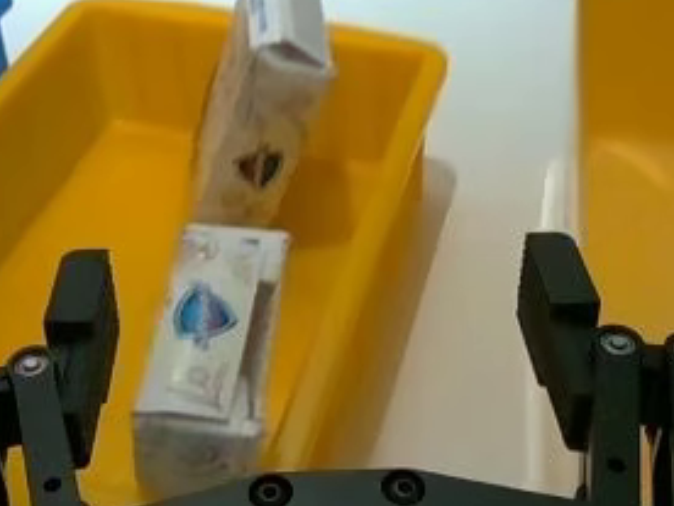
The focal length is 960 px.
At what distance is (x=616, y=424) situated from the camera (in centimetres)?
15.1

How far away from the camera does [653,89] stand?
443 millimetres

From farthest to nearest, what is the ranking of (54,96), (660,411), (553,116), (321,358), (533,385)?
(553,116)
(54,96)
(533,385)
(321,358)
(660,411)

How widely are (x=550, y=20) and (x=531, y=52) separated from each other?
33 millimetres

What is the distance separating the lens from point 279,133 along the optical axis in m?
0.36

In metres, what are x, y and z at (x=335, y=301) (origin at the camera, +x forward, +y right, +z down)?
(0.311, -0.001, 0.015)

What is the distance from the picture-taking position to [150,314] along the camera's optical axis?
393mm

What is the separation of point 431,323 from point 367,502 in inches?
10.89

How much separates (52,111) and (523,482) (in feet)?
0.82

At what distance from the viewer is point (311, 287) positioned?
404 mm

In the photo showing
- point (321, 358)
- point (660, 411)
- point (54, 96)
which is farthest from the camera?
point (54, 96)

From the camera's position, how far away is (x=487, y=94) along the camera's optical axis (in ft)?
1.64

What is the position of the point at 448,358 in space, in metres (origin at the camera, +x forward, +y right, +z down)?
(0.386, 0.043, 0.040)

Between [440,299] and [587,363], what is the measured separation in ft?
0.80

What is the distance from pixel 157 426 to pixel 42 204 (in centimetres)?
22.5

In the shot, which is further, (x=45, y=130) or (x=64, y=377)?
(x=45, y=130)

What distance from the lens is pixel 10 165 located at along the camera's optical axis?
1.315 ft

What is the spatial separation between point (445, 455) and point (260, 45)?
16.2 centimetres

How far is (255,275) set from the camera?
259 mm

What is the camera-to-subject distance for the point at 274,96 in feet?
1.15

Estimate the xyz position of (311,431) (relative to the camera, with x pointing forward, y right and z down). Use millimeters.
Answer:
(280, -8, 50)

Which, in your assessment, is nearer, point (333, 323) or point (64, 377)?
point (64, 377)

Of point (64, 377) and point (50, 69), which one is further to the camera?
point (50, 69)
